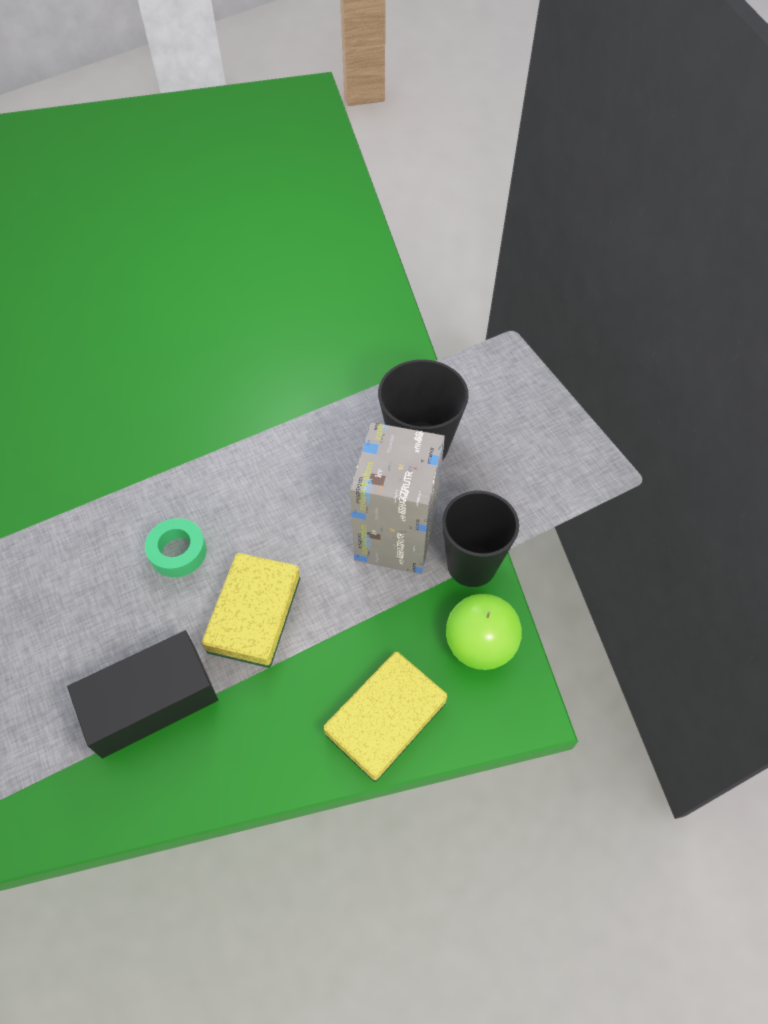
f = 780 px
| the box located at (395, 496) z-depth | 656 millimetres |
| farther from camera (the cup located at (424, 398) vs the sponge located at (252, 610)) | the cup |
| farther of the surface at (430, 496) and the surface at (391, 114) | the surface at (391, 114) |
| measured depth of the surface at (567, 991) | 1205 millimetres |
